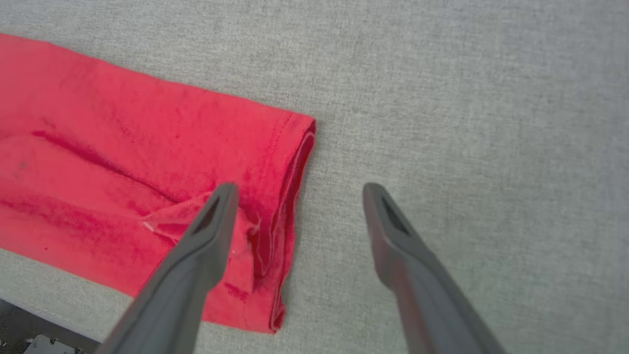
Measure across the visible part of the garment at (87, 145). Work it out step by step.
Real size ≈ 12.8 cm
Edges: (54, 265), (110, 64)
Size in pixels = √((110 − 54)² + (265 − 64)²) = 209 px
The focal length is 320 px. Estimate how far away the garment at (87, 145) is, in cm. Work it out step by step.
Depth = focal length × real size ÷ size in pixels = 320 × 12.8 ÷ 209 = 19.6 cm
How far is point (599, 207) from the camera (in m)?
0.141
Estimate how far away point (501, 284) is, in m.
0.146
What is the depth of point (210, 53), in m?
0.186
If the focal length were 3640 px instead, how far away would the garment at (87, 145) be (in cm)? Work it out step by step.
Depth = focal length × real size ÷ size in pixels = 3640 × 12.8 ÷ 209 = 222.9 cm
